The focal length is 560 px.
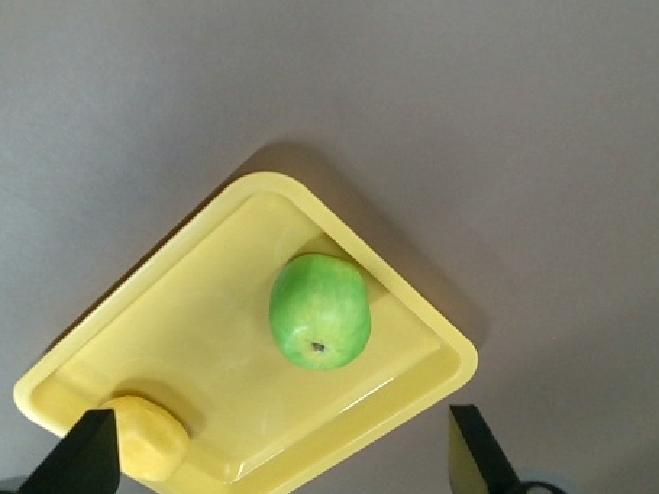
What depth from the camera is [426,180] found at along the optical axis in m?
0.409

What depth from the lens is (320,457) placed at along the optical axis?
0.535 metres

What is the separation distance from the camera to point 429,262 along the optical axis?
449mm

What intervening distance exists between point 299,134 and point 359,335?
148mm

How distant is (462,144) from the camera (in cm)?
39.4

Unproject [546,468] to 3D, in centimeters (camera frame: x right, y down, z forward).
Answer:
(22.5, 22.9, 59.6)

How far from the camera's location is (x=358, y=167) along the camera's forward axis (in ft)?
1.318

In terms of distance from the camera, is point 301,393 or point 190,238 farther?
point 301,393

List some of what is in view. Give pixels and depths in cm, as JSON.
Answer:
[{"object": "potato", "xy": [152, 436], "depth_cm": 50.2}, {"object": "tray", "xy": [202, 328], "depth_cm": 47.7}, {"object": "apple", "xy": [320, 310], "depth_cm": 39.0}]

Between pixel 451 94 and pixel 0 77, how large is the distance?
0.986 ft

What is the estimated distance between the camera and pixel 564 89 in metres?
0.374

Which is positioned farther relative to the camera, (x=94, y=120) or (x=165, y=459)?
(x=165, y=459)

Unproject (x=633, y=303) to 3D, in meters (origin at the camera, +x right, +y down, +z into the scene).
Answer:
(0.256, 0.047, 0.477)

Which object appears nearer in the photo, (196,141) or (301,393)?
(196,141)

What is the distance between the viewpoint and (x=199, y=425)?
545 millimetres

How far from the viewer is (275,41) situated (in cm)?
35.2

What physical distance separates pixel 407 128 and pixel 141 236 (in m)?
0.216

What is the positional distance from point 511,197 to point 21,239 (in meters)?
0.376
